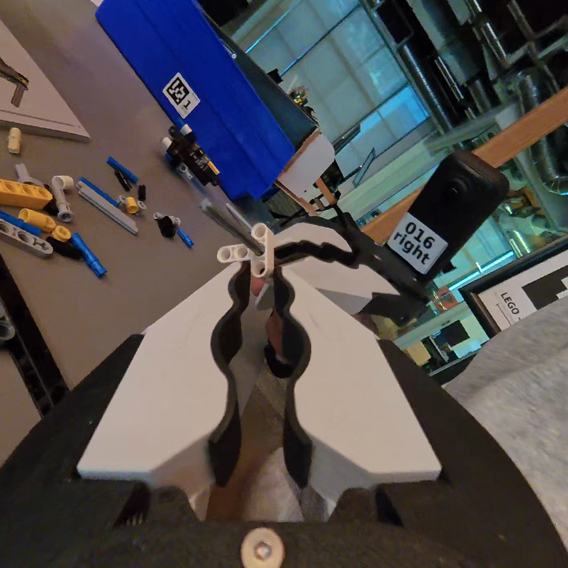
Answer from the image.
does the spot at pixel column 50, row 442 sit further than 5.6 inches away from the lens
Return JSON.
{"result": false}
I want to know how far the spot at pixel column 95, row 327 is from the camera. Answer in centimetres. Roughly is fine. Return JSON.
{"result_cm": 16}
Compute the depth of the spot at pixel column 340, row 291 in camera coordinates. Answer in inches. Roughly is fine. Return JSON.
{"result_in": 7}
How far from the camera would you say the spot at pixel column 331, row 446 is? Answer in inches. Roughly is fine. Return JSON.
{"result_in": 3}
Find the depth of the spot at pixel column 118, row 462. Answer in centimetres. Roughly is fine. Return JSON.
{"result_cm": 6}
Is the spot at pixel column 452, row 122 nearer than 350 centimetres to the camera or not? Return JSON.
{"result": false}
